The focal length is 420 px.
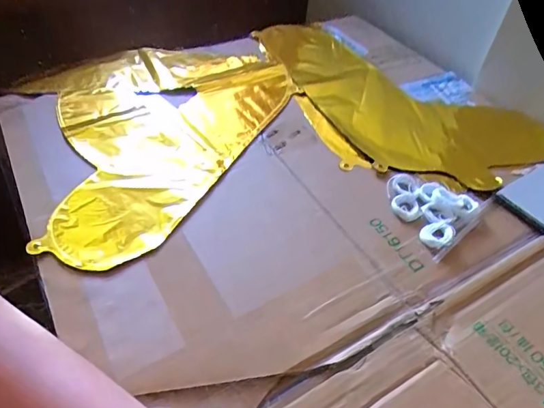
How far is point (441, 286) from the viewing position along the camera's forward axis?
0.364 meters

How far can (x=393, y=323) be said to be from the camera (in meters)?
0.339

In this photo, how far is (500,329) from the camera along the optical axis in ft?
1.121

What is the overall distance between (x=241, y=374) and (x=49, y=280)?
173mm

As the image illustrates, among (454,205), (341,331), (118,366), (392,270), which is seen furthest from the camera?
(454,205)

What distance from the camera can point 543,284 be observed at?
374mm

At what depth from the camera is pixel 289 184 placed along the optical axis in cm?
43.3

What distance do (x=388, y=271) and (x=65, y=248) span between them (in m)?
0.279

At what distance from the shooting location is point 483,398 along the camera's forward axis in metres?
0.300

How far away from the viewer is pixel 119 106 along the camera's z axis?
496mm

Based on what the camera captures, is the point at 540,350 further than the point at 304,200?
No

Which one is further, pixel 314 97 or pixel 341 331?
pixel 314 97

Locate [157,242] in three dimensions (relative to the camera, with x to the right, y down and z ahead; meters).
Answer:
(-0.102, 0.034, 0.373)

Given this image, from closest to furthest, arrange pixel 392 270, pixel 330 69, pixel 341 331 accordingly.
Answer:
pixel 341 331 < pixel 392 270 < pixel 330 69

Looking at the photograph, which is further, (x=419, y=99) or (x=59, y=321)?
(x=419, y=99)

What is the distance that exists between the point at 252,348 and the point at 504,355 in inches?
7.50

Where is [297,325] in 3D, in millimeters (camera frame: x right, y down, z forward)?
(19, 94, 329)

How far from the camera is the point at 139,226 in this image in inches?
15.08

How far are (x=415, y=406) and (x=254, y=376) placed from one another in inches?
4.39

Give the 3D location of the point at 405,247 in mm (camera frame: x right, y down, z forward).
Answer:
(122, 40, 394)

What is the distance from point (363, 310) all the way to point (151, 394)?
17.1cm

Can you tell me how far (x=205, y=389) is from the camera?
29.1cm

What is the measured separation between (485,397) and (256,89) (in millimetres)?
417
